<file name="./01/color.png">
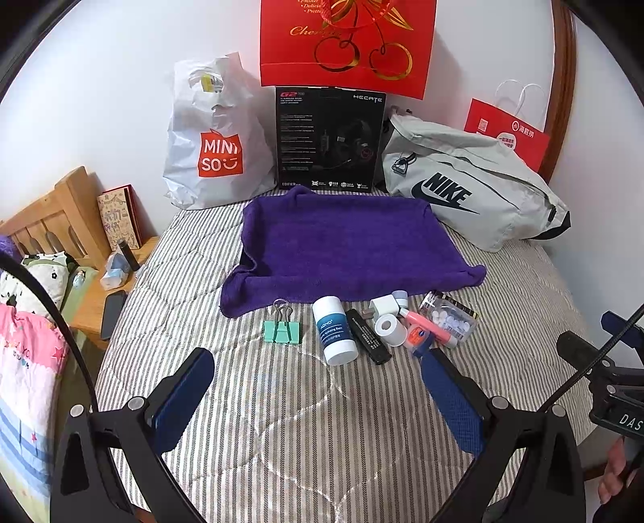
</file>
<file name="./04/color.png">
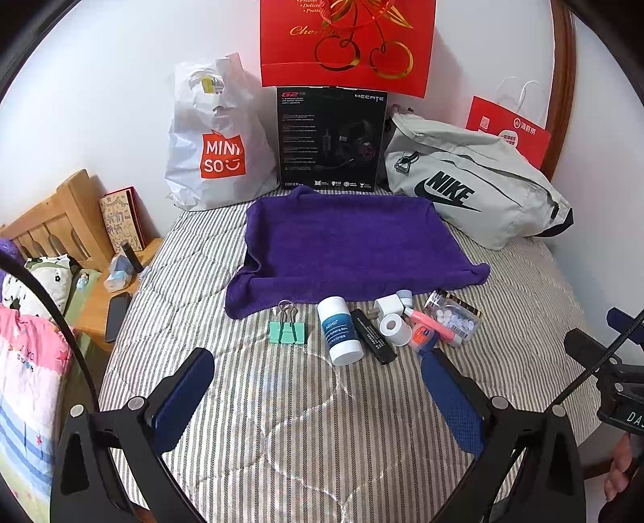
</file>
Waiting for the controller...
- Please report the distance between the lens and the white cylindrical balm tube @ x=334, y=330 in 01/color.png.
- 10.2 inches
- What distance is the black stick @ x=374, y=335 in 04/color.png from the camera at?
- 11.1 inches
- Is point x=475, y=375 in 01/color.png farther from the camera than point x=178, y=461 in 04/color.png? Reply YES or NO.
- YES
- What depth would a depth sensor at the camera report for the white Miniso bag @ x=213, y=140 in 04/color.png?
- 14.0 inches
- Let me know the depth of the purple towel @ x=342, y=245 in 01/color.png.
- 15.6 inches
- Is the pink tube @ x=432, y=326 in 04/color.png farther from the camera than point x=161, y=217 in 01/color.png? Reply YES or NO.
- NO
